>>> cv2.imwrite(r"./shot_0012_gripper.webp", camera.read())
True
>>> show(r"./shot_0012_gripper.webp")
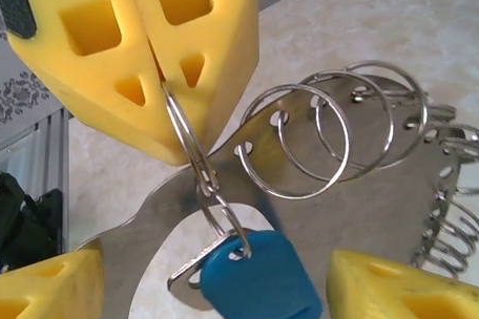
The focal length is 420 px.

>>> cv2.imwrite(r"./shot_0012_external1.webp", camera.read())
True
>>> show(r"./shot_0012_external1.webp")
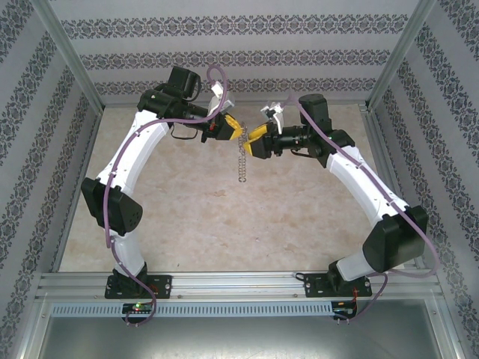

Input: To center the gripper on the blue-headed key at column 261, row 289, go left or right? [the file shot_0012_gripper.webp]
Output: right
